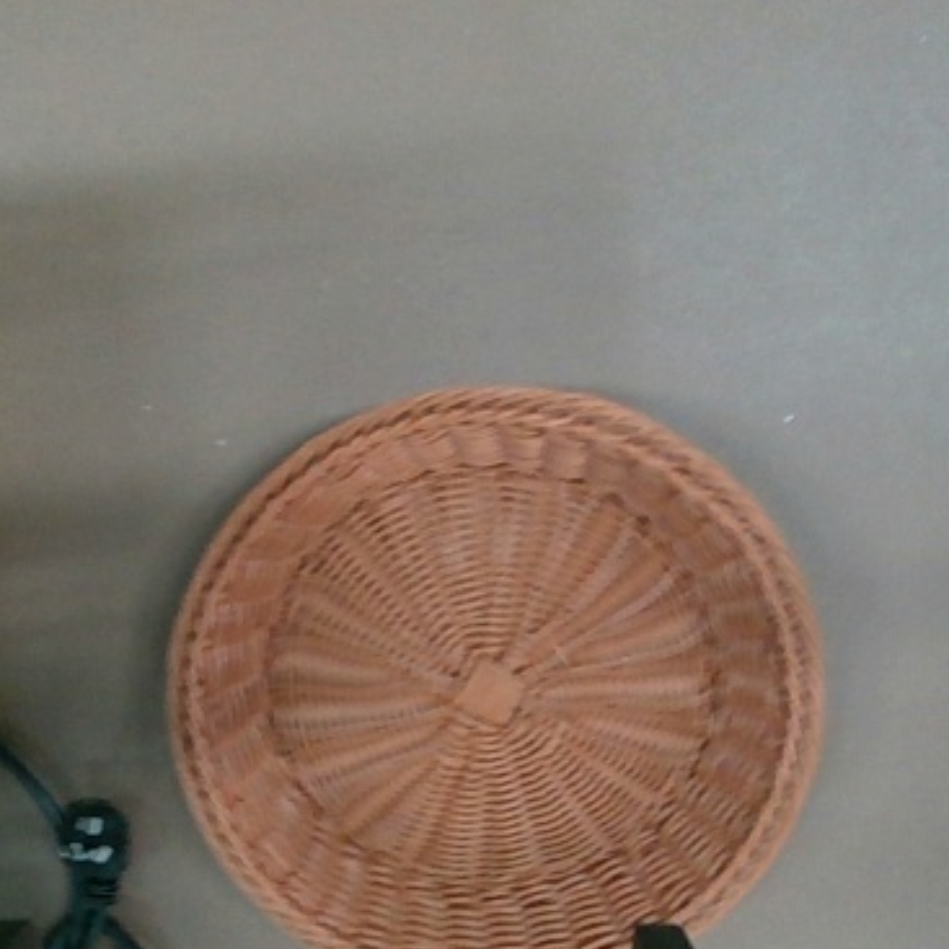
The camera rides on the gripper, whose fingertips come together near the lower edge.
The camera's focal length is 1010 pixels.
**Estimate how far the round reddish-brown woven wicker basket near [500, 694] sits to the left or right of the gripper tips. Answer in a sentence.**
For the fingers to line up with the round reddish-brown woven wicker basket near [500, 694], the hand should shift 5.4 cm to the right.

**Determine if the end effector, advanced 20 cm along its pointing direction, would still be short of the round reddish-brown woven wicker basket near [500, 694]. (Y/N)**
Y

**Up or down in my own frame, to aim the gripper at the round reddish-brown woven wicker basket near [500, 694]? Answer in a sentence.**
For pointing at the round reddish-brown woven wicker basket near [500, 694], the required vertical shift in the gripper's frame is down.

